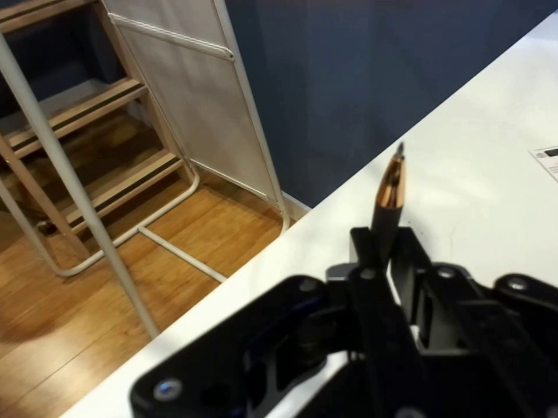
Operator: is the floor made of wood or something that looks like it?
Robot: yes, it looks like wood
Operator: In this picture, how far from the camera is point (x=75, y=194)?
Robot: ~0.649 m
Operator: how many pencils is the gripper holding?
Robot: one
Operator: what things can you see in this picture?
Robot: a black gripper, a pencil, a white table, a wooden step ladder, a white metal-framed board, a dark blue wall and a wood floor
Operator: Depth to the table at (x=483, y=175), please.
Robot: ~0.308 m
